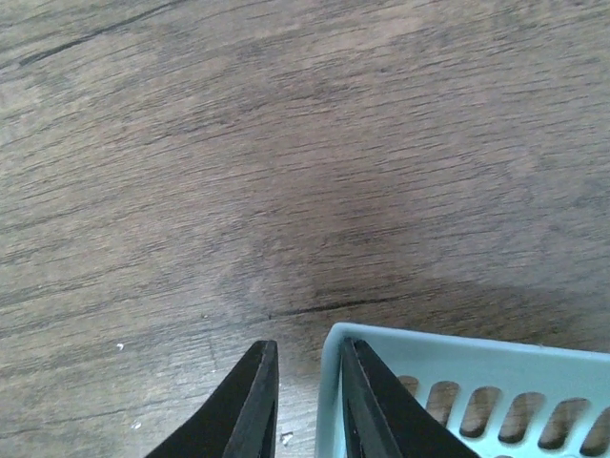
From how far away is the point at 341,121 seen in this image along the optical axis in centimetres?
11.1

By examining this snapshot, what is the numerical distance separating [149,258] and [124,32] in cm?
7.4

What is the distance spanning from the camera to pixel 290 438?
0.387 feet

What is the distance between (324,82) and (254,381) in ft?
0.279

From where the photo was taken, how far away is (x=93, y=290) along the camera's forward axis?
0.125 m

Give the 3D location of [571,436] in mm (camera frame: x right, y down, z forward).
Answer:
(77, 59, 106)

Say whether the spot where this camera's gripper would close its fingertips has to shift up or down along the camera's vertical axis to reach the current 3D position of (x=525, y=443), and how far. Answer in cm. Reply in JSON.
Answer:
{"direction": "down", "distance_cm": 2.8}

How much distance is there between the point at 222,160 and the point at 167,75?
0.033 m

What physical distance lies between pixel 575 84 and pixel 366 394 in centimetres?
10.1

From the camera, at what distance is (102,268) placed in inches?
4.90

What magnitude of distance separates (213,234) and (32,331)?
0.076 m

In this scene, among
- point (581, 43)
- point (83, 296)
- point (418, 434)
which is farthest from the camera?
point (83, 296)

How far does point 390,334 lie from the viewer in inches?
4.07

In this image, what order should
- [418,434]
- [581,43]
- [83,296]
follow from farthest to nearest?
[83,296] → [581,43] → [418,434]

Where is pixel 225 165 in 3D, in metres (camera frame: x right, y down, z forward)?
(-0.024, -0.020, 0.117)

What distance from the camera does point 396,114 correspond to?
0.109 m

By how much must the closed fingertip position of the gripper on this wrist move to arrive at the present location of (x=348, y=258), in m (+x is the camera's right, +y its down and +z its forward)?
(0.012, -0.026, 0.018)

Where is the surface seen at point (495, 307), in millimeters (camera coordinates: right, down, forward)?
(56, 23, 108)

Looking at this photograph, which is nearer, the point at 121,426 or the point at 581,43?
the point at 581,43

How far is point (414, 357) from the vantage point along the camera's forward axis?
104 millimetres

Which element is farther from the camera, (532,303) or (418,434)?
(532,303)

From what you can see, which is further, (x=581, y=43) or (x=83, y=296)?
(x=83, y=296)

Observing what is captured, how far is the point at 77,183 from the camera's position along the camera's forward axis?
0.124m

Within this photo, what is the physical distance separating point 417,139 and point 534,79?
36 mm

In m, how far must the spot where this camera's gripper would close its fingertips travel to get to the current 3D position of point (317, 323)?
0.021

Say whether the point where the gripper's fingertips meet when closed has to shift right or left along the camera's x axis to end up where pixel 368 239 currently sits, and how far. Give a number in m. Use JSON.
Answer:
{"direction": "right", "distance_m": 0.018}

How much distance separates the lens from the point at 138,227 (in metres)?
0.122
